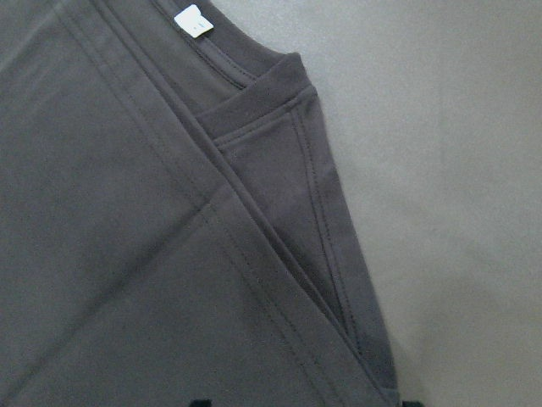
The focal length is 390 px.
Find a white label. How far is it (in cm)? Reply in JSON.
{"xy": [190, 20], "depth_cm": 20.4}
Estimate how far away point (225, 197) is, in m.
0.186
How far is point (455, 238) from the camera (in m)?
0.163
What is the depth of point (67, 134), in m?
0.212
